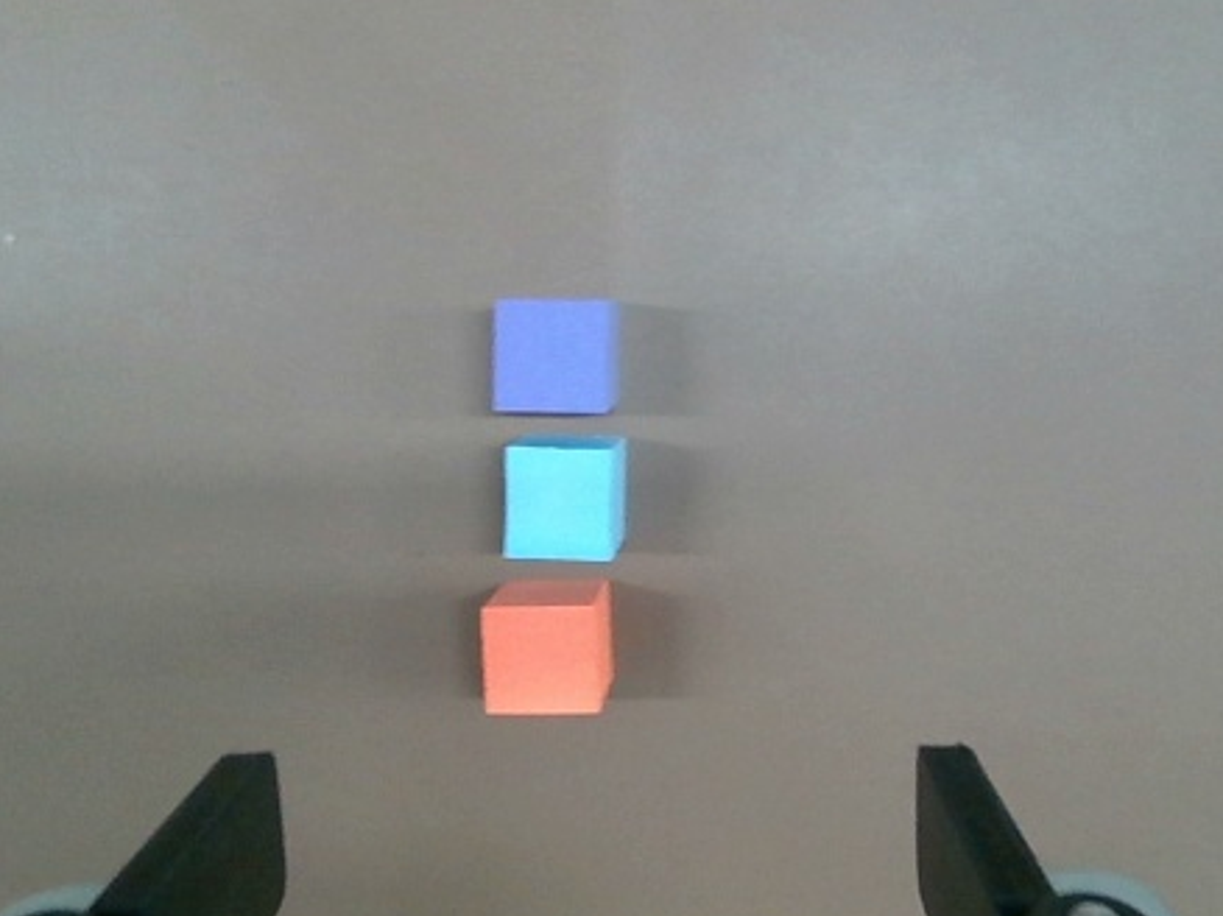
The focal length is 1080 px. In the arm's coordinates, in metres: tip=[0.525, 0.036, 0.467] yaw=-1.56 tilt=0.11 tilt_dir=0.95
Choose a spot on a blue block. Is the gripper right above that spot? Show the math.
Blue block: at (562, 481)
Spot straight below the gripper: (717, 435)
Offset right in the picture ~ -0.081 m
Offset up in the picture ~ -0.018 m
Picture right, in the arm's axes = (cos(yaw), sin(yaw)) = (cos(-1.56), sin(-1.56)) = (0.011, -1.000)
Picture up, in the arm's axes = (-sin(yaw), cos(yaw)) = (1.000, 0.011)
Move = offset right * picture right + offset up * picture up = -0.081 * (0.011, -1.000) + (-0.018) * (1.000, 0.011) = (-0.019, 0.081) m
Goal = tip + move = (0.525, 0.036) + (-0.019, 0.081) = (0.506, 0.117) m
Distance to move = sqrt((-0.019)**2 + 0.081**2) = 0.083 m
Lined up (within 0.02 m)? 0.083 >= 0.02, so no
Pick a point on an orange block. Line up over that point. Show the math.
Orange block: at (543, 629)
Spot straight below the gripper: (717, 435)
Offset right in the picture ~ -0.093 m
Offset up in the picture ~ -0.100 m
Picture right, in the arm's axes = (cos(yaw), sin(yaw)) = (cos(-1.56), sin(-1.56)) = (0.011, -1.000)
Picture up, in the arm's axes = (-sin(yaw), cos(yaw)) = (1.000, 0.011)
Move = offset right * picture right + offset up * picture up = -0.093 * (0.011, -1.000) + (-0.100) * (1.000, 0.011) = (-0.101, 0.092) m
Goal = tip + move = (0.525, 0.036) + (-0.101, 0.092) = (0.424, 0.128) m
Distance to move = sqrt((-0.101)**2 + 0.092**2) = 0.137 m
Lined up before the move (within 0.02 m)? 0.137 >= 0.02, so no
